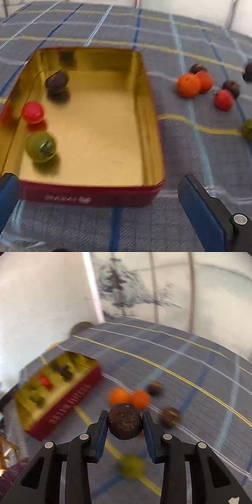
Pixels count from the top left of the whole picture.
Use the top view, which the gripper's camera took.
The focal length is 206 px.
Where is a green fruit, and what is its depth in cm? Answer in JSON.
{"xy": [251, 130], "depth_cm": 24.3}
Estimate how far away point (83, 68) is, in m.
0.352
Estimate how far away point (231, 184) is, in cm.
20.9
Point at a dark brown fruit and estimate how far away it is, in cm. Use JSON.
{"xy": [57, 81], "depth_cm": 30.1}
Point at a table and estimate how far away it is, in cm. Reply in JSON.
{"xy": [83, 30], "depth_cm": 48.7}
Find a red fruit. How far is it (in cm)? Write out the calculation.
Location: (32, 112)
Opposite edges: (31, 101), (34, 124)
Apparent size = √((34 − 31)² + (124 − 101)²) = 23 px
Physical size ≈ 3.1 cm
Depth = focal length × physical size ÷ apparent size = 206 × 3.1 ÷ 23 = 27.8 cm
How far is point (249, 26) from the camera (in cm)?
77.4
